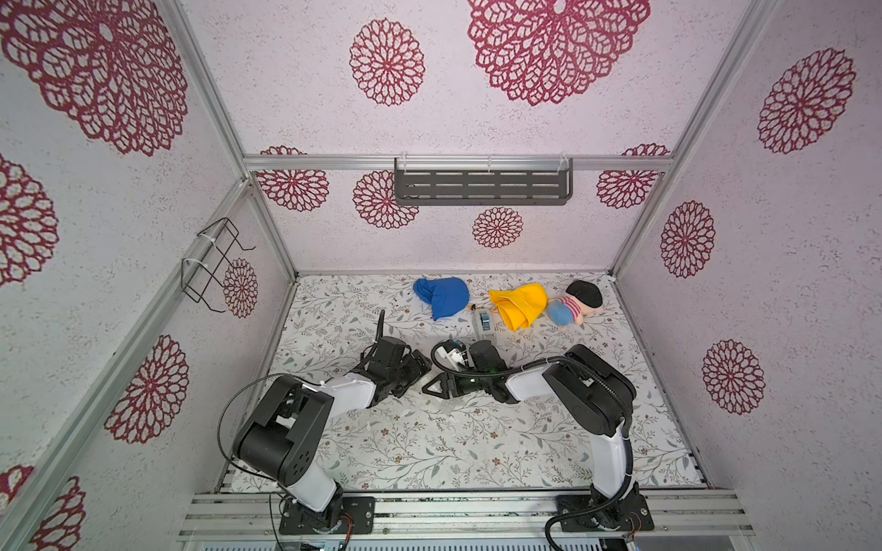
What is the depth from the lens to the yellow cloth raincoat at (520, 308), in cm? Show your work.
Real size ≈ 14.4 cm
Edges: (517, 287), (524, 329)
Size in the image = sqrt((524 - 517)^2 + (329 - 287)^2) = 43 px
Focal length ≈ 340 px
Depth = focal length * real size / size in the image = 340 * 14.4 / 43 = 113.9 cm
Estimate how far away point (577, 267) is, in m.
1.278
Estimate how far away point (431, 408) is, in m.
0.918
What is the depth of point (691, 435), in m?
0.923
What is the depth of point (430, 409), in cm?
91.7
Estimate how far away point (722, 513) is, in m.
0.774
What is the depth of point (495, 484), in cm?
80.1
